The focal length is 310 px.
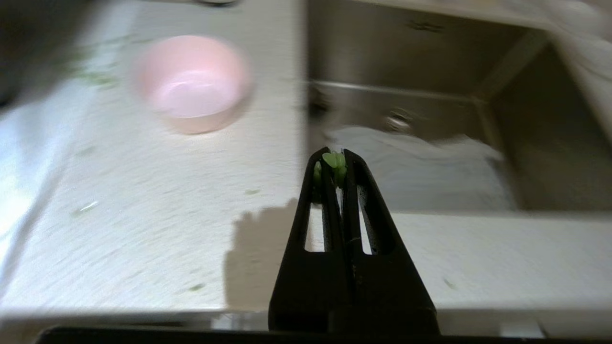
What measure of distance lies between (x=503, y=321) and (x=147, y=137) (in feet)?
1.45

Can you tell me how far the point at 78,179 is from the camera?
322mm

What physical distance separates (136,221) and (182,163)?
81 millimetres

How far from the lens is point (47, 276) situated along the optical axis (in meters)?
0.27

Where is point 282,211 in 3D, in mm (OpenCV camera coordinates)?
(-26, 44, 345)

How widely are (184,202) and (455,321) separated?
1.012ft

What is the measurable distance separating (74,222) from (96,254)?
4.3cm

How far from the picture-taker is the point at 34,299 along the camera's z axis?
260mm

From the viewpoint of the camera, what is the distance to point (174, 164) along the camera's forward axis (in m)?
0.35

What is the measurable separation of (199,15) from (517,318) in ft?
1.87

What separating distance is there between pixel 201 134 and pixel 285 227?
0.15 metres

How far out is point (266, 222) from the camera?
0.34m

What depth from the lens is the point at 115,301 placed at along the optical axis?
0.880 ft

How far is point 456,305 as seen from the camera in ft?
1.00

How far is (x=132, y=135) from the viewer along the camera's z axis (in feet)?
1.18

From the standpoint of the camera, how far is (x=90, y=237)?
0.29 m

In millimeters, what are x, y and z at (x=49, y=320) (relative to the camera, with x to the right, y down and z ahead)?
(-214, 124, 255)

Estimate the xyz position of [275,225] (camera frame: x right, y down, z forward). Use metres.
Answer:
(-0.033, 0.058, 0.335)
